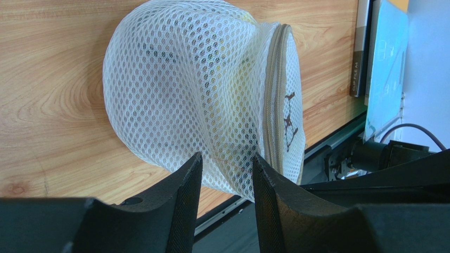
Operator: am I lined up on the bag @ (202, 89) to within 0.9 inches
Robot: No
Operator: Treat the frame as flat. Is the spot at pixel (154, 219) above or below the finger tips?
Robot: Below
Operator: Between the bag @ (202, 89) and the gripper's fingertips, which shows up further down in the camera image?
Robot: The gripper's fingertips
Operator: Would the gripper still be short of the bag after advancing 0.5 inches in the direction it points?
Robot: Yes
